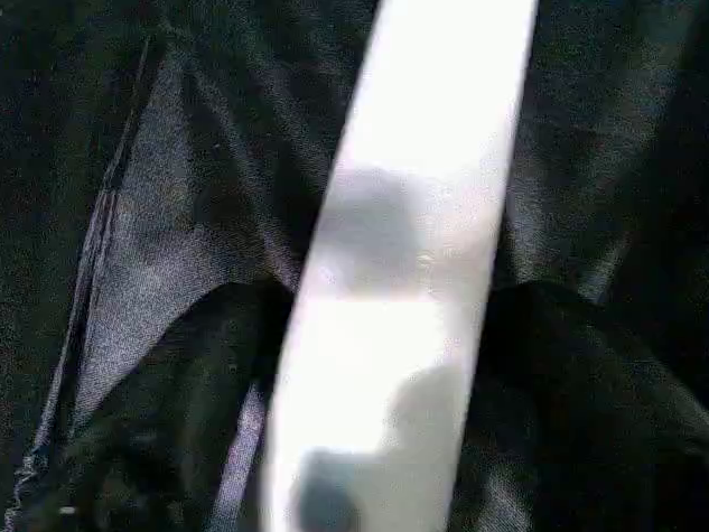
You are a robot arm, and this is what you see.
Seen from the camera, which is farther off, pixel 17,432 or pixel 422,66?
pixel 17,432
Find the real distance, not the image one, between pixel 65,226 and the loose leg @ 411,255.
11.7cm
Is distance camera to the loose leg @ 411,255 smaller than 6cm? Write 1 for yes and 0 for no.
0
